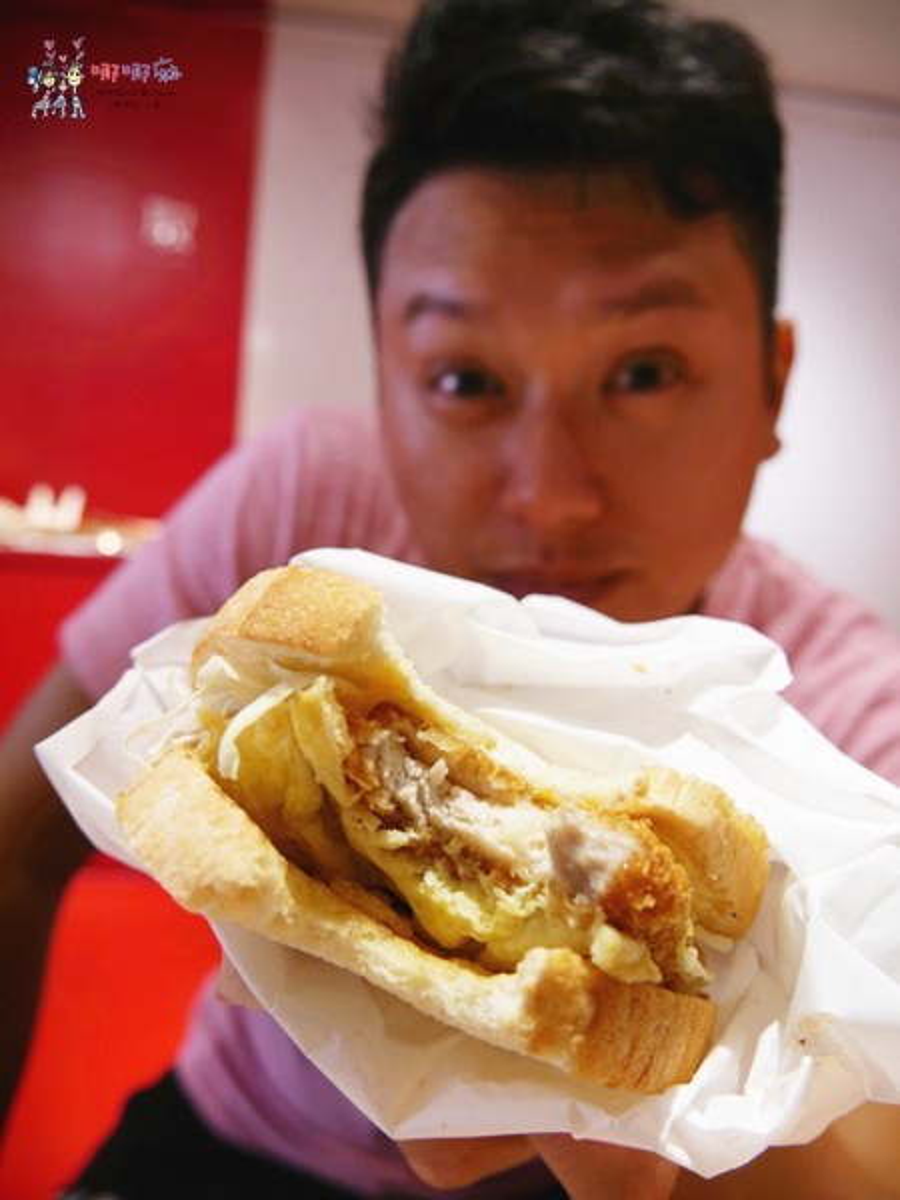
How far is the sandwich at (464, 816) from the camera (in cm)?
23.8
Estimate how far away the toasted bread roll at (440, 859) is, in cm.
23.8
